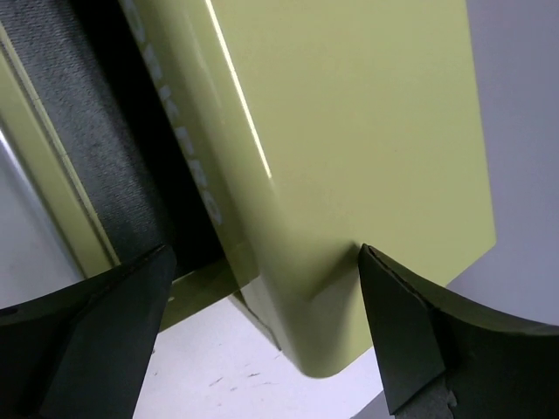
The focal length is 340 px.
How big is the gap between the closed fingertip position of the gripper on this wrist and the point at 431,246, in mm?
86

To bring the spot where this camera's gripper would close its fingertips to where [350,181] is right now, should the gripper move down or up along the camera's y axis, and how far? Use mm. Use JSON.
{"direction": "up", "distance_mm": 30}

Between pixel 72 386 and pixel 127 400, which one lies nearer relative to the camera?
pixel 72 386

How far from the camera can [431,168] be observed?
6.41 inches

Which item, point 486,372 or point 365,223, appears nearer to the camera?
point 486,372

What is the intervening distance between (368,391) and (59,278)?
16.36 inches

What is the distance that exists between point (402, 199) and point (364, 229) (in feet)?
0.082

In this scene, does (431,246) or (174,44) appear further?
(431,246)

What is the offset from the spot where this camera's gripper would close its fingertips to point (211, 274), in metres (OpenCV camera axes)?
(-0.041, 0.025, 0.087)

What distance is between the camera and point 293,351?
0.511ft

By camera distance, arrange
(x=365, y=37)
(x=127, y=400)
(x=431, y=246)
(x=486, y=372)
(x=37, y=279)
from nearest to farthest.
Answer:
1. (x=486, y=372)
2. (x=127, y=400)
3. (x=365, y=37)
4. (x=431, y=246)
5. (x=37, y=279)

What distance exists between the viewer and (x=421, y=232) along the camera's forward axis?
6.55 inches

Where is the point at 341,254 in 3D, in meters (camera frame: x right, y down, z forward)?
(0.026, 0.017, 0.145)

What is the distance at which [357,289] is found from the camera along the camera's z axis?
0.500 ft

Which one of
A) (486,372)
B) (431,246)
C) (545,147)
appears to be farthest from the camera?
(545,147)

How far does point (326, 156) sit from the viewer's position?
0.134 metres

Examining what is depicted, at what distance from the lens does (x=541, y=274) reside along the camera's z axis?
0.386 m

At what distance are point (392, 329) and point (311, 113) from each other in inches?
3.17

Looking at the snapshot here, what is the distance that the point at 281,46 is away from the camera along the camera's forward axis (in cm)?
11.8

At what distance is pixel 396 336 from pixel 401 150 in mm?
83

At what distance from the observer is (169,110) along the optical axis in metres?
0.152

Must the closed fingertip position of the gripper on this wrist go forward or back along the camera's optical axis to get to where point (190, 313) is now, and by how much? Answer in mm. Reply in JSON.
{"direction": "forward", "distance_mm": 47}

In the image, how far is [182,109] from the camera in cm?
13.5

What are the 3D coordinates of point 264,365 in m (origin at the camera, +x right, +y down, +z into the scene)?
(-0.018, 0.170, 0.386)

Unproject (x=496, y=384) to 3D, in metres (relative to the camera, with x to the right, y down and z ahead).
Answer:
(0.038, 0.030, 0.059)

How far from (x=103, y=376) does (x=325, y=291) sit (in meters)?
0.086
